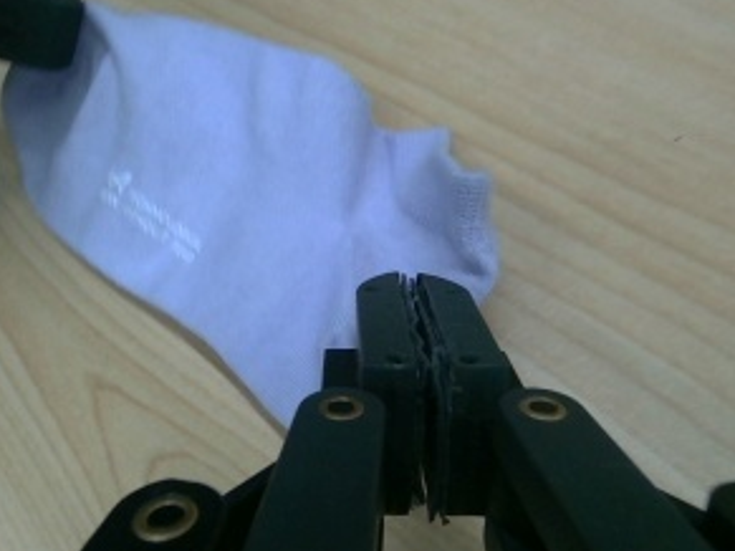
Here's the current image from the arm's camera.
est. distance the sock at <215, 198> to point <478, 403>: 9.8 cm
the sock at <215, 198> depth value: 14.7 cm
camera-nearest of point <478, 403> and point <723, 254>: point <478, 403>
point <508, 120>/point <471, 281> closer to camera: point <471, 281>
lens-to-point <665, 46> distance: 16.9 cm
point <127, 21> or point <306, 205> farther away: point <127, 21>
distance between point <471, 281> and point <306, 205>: 4.4 cm
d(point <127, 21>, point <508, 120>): 12.0 cm
